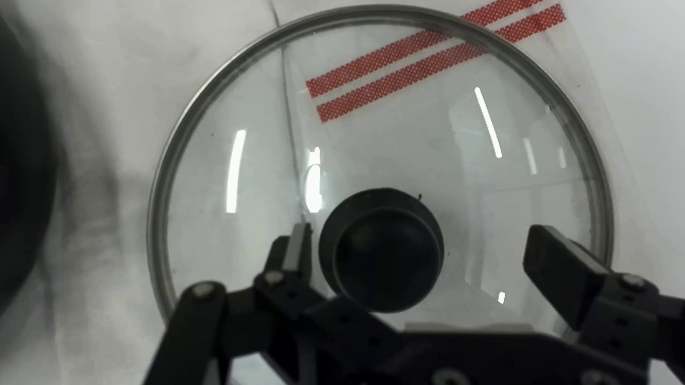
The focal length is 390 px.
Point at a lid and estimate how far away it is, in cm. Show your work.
Pixel: (381, 115)
Opposite edges: (163, 154), (604, 178)
Span in the image = √((604 − 163)² + (178 − 154)²) = 442 px
True span ≈ 24.4 cm
Depth = focal length × true span / span in the image = 390 × 24.4 / 442 = 21.5 cm
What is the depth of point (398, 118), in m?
0.22
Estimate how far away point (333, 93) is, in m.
0.22
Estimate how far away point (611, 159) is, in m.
0.22
